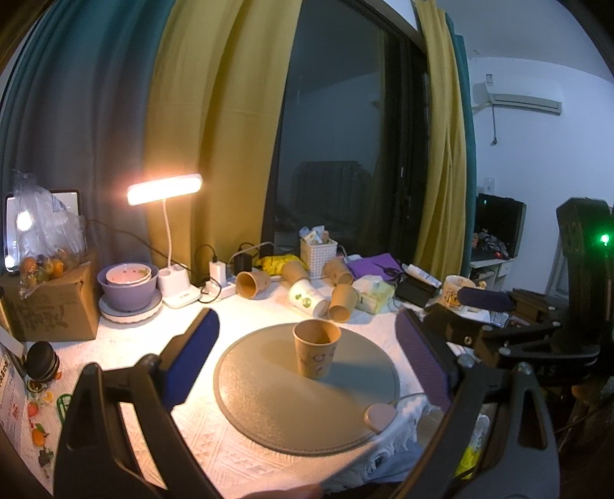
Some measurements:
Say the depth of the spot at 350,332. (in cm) 48.4 centimeters
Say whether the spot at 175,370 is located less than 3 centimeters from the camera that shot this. no
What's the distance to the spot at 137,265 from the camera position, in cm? 49.3 centimeters
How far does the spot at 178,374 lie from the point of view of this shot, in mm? 73 millimeters
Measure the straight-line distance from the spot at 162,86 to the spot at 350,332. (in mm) 705 millimeters
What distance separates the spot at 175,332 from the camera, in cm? 42.0 centimeters
